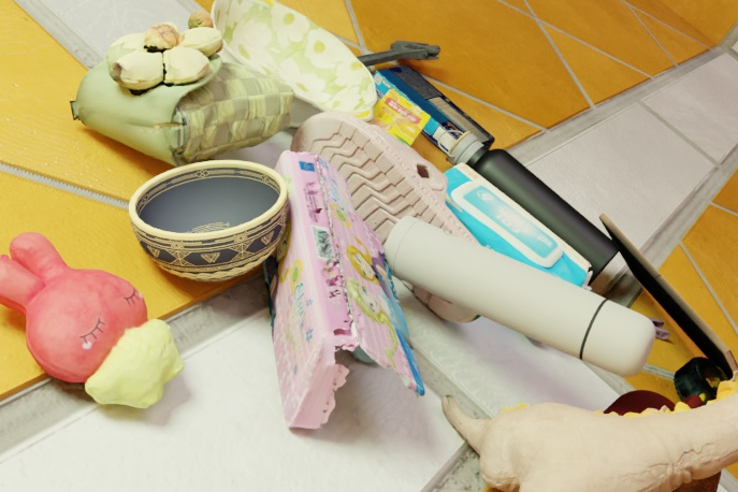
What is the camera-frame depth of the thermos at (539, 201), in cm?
108.0
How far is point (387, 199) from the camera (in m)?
0.855
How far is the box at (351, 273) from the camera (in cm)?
73.8
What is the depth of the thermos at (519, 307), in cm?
78.7
